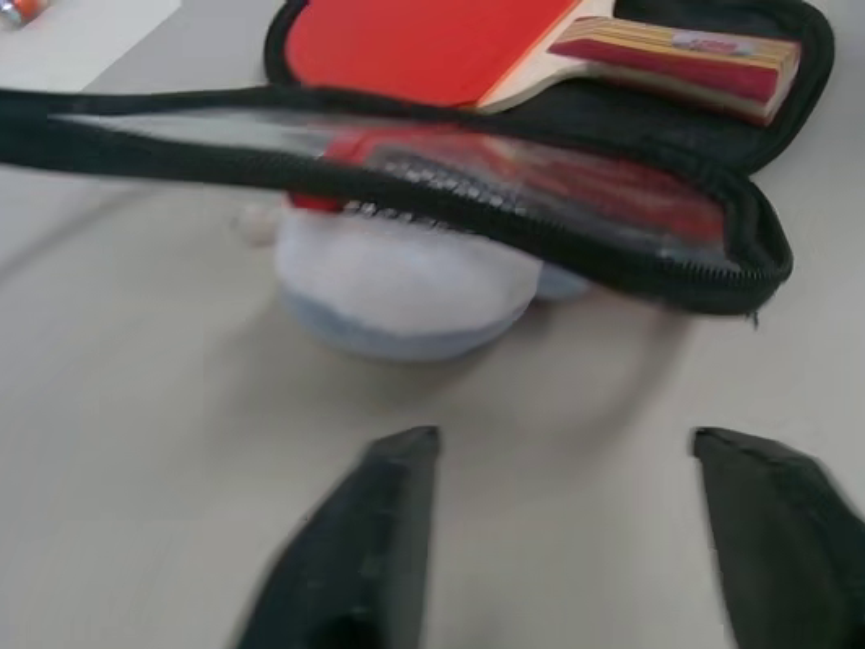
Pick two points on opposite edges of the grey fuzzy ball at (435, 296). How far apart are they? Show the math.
True size: about 6.6 cm
Edge pixels: (275, 271), (524, 311)
Apparent size = sqrt((524 - 275)^2 + (311 - 271)^2) = 252 px
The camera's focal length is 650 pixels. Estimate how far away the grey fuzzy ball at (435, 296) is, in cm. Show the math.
Depth = focal length * true size / apparent size = 650 * 6.6 / 252 = 17.0 cm
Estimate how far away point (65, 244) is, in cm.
24.6
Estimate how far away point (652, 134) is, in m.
0.227
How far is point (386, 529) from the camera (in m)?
0.069
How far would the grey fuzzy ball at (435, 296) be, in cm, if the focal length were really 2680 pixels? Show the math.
Depth = focal length * true size / apparent size = 2680 * 6.6 / 252 = 70.2 cm
